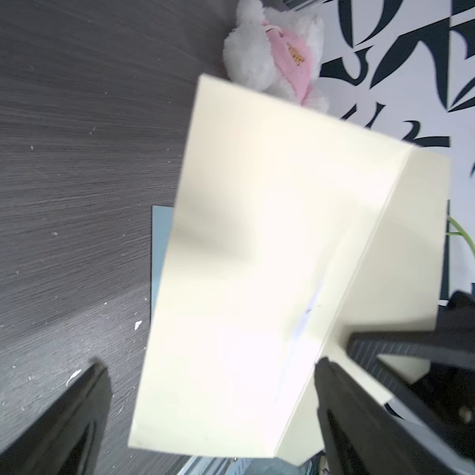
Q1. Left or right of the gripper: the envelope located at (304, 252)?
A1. right

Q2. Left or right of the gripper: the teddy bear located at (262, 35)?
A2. right

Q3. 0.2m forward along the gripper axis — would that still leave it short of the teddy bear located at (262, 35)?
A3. Yes

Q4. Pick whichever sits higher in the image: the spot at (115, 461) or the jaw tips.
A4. The jaw tips

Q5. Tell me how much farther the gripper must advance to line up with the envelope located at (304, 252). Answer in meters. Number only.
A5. 0.052

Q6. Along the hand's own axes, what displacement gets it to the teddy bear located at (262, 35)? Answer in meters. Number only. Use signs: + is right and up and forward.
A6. (0.067, 0.141, 0.342)

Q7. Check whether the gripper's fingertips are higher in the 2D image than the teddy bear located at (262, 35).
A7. No

